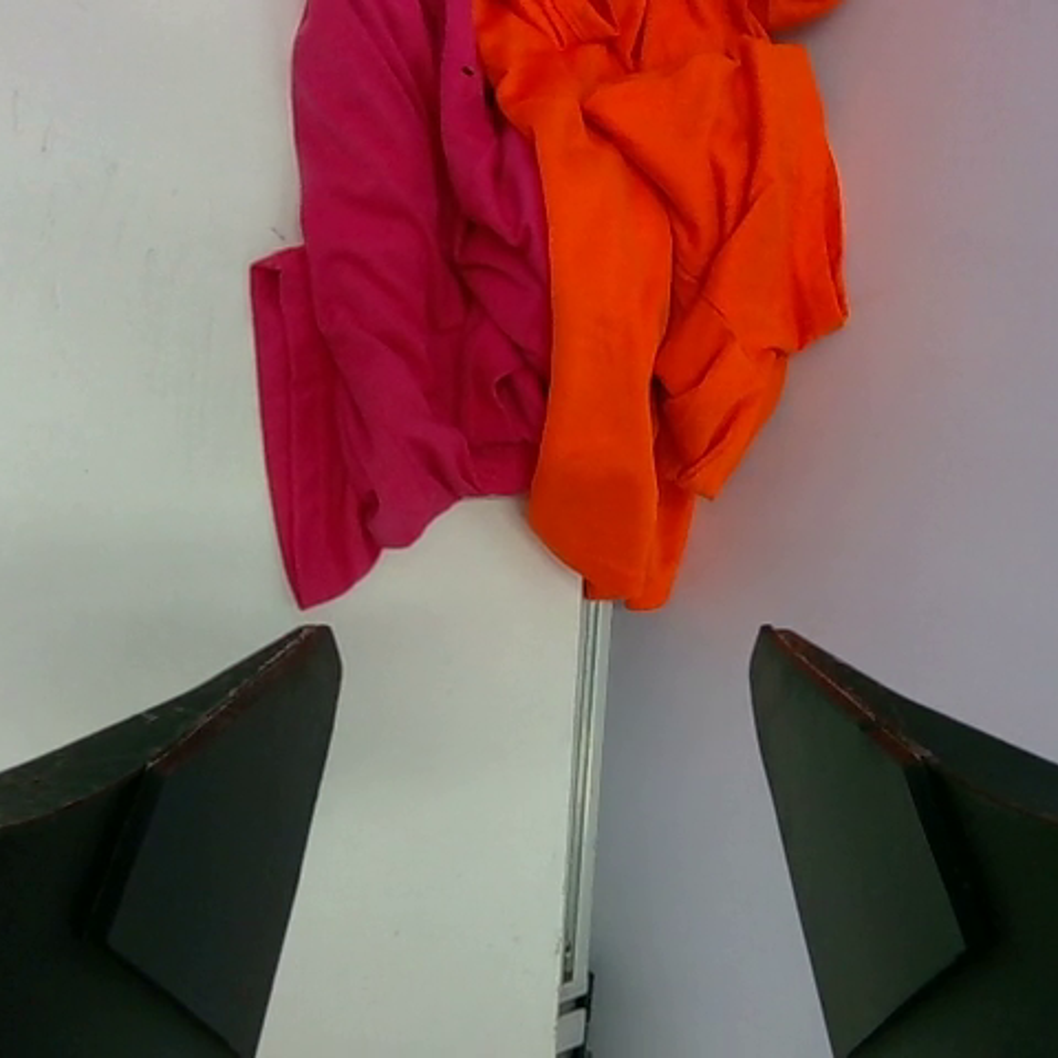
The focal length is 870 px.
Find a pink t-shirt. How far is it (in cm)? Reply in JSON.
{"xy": [402, 329], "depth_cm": 37.4}
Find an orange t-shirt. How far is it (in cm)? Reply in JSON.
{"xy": [671, 122], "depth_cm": 39.0}
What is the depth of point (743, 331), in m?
0.396
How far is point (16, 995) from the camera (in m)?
0.063
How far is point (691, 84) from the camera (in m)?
0.399
